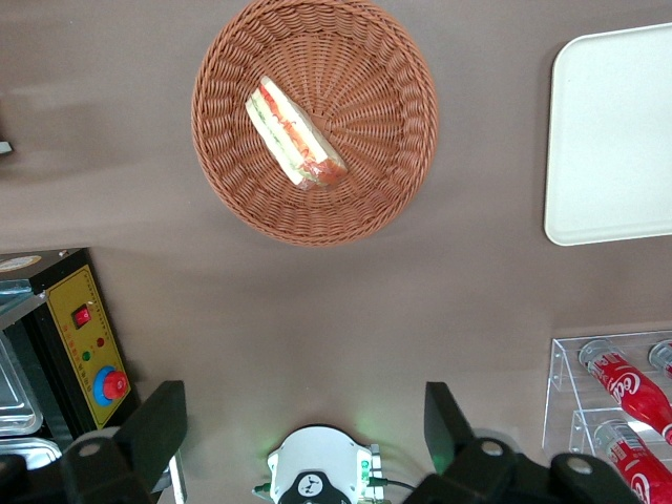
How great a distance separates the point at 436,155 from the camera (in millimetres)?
539

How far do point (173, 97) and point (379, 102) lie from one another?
0.27 m

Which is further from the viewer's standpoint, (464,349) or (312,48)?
(464,349)

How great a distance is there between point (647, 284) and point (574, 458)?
25.12 inches

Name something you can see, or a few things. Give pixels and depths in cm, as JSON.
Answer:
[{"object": "basket", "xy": [378, 158], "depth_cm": 53.2}, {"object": "tray", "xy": [618, 126], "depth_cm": 51.7}, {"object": "yellow panel", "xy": [79, 342], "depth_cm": 56.5}, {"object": "sandwich", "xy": [295, 134], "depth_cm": 43.9}]

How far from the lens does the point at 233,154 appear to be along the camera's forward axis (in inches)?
20.97

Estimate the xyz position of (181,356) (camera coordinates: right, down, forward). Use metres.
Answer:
(-0.260, 0.163, 0.670)

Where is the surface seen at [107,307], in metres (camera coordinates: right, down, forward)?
(-0.366, 0.078, 0.641)

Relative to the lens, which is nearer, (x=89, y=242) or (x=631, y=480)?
(x=631, y=480)

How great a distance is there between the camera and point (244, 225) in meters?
0.58

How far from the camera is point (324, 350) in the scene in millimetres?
657

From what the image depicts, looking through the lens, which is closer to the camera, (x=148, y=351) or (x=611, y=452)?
(x=611, y=452)

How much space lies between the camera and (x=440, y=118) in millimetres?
521

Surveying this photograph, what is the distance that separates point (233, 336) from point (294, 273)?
0.15 m

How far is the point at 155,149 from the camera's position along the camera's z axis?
21.57 inches

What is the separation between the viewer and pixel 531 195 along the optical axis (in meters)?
0.55

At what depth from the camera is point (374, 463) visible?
73.0 centimetres

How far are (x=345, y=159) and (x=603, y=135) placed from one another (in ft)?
1.09
